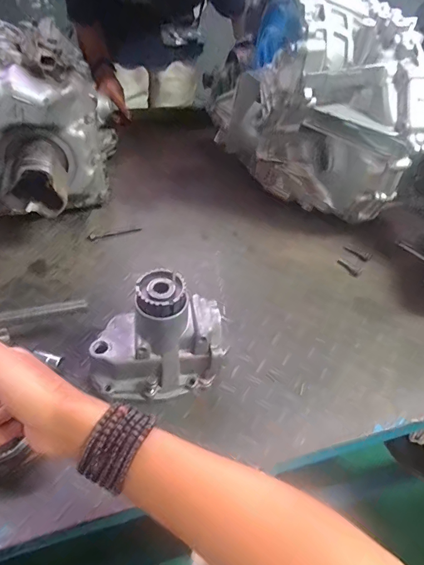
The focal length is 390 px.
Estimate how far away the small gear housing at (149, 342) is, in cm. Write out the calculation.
Endpoints: (88, 350), (226, 350)
Real span ≈ 18.0 cm
Apparent span = 226 − 88 = 138 px
Depth = focal length × real span / apparent span = 390 × 18.0 / 138 = 50.9 cm
